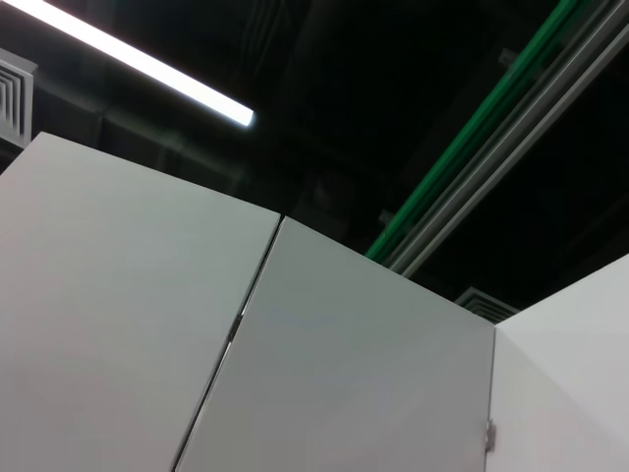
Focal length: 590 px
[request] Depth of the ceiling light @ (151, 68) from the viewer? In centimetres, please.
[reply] 250.0 cm
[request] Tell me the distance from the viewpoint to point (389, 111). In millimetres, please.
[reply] 2497 mm
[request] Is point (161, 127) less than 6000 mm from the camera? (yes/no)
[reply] yes
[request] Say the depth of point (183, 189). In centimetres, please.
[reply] 86.0 cm
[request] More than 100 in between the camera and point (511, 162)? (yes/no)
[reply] no
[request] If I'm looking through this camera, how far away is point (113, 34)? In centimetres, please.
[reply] 258.6 cm
